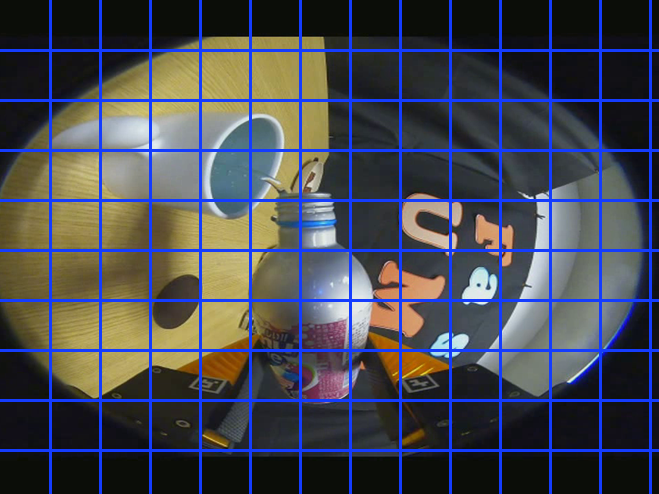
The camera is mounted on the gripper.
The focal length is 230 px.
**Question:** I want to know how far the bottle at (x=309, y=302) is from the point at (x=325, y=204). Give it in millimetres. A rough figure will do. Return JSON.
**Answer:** {"result_mm": 55}

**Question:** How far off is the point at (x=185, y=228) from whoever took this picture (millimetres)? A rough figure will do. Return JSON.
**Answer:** {"result_mm": 263}

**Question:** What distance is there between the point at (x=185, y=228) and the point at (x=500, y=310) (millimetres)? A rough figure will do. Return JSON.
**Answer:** {"result_mm": 1285}

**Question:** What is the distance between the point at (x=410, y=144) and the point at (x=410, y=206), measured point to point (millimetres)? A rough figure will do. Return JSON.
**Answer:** {"result_mm": 418}

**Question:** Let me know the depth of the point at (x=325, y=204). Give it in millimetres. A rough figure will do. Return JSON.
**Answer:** {"result_mm": 101}

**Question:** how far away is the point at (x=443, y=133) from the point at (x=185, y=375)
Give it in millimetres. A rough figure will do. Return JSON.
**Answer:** {"result_mm": 1223}

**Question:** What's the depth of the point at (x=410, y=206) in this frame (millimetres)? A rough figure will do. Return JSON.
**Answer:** {"result_mm": 908}

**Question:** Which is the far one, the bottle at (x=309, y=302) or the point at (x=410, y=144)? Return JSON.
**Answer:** {"result": "point at (x=410, y=144)"}

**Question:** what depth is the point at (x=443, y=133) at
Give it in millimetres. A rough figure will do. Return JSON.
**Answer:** {"result_mm": 774}

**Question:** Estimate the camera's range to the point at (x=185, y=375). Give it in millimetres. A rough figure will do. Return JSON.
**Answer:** {"result_mm": 59}

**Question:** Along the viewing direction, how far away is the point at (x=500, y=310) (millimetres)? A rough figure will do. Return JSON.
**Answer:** {"result_mm": 817}

